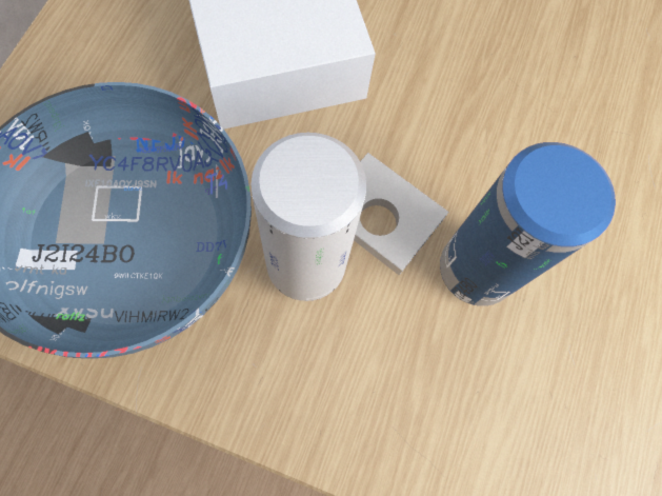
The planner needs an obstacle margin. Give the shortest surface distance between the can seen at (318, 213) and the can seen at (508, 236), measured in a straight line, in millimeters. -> roughly 64 mm
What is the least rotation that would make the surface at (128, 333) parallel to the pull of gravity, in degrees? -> roughly 48 deg
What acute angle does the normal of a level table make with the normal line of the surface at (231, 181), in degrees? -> roughly 57 deg
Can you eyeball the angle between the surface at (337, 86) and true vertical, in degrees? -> roughly 0 deg
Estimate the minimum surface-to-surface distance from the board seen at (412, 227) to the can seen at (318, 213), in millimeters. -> roughly 7 mm
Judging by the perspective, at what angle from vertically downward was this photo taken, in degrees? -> roughly 18 deg
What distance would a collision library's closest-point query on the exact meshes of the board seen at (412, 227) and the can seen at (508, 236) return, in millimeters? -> roughly 12 mm
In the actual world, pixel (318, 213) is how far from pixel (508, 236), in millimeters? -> roughly 94 mm
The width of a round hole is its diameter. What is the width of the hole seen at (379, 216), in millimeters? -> roughly 27 mm
